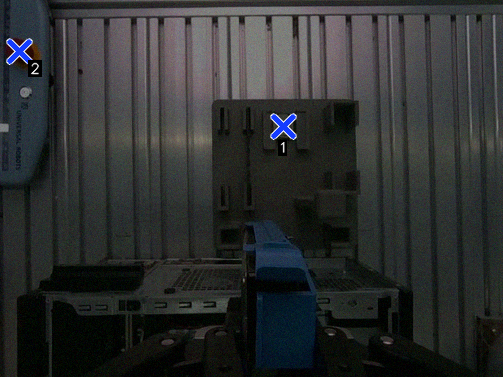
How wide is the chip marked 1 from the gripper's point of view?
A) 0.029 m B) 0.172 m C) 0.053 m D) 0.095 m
A
